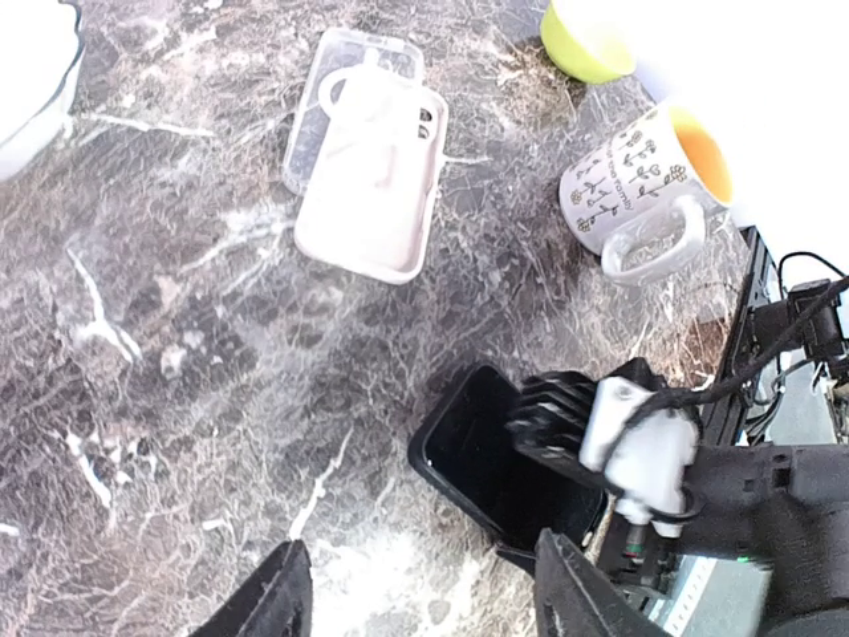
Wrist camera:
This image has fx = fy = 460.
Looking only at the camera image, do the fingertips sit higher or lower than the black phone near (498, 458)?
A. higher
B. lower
B
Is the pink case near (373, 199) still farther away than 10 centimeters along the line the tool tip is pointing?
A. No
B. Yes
B
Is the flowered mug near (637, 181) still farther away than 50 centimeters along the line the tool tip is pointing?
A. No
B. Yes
A
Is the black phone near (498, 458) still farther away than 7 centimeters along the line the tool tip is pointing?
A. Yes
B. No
A
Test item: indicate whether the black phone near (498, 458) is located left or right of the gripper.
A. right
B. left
A
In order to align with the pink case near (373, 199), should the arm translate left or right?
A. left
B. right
A
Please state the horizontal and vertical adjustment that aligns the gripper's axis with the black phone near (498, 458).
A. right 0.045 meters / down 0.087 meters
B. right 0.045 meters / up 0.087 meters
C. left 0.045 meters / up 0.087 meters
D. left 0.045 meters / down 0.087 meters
A
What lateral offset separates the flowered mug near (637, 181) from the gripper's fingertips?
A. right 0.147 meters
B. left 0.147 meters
A
